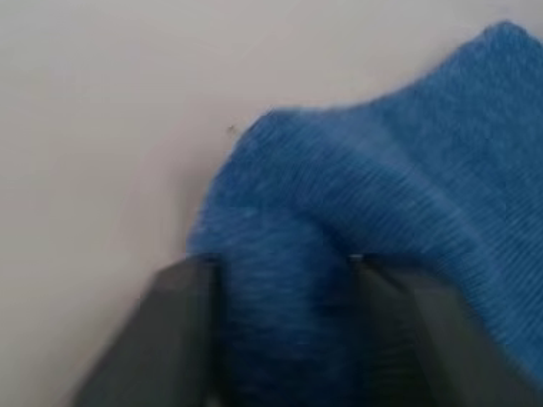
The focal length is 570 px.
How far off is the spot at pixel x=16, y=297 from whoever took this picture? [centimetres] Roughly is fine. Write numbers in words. nine centimetres
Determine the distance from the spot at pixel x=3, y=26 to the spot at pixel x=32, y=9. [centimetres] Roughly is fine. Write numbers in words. one centimetre
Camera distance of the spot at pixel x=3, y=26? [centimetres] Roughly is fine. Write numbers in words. fourteen centimetres
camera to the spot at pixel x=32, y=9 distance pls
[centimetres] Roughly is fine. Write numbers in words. fifteen centimetres
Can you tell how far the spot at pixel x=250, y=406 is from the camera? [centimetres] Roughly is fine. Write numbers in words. nine centimetres
